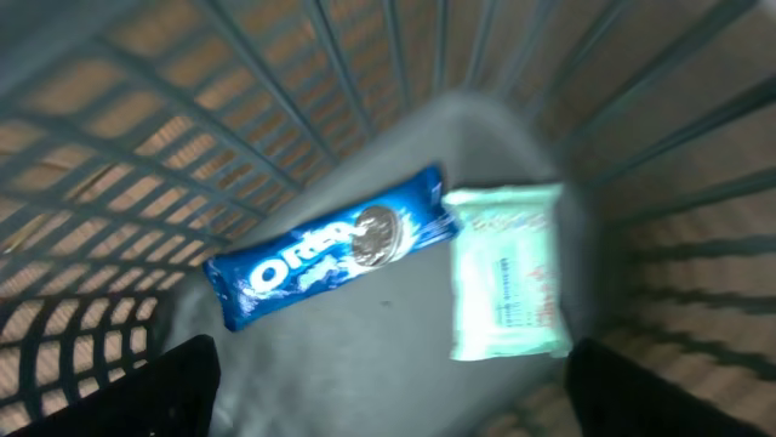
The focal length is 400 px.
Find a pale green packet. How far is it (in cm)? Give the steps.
Position in the image: (511, 323)
Edges: (502, 187), (511, 354)
Span in the image = √((511 - 502)² + (354 - 187)²) = 167 px
True span ≈ 12.9 cm
Depth = focal length × true span / span in the image = 400 × 12.9 / 167 = 30.9 cm
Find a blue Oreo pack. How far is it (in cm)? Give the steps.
Position in the image: (270, 274)
Edges: (218, 296), (440, 204)
Span in the image = √((440 - 218)² + (296 - 204)²) = 240 px
True span ≈ 19.0 cm
Depth = focal length × true span / span in the image = 400 × 19.0 / 240 = 31.7 cm
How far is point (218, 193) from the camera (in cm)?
24.8
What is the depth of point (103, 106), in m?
0.14
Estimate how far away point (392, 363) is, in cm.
31.4
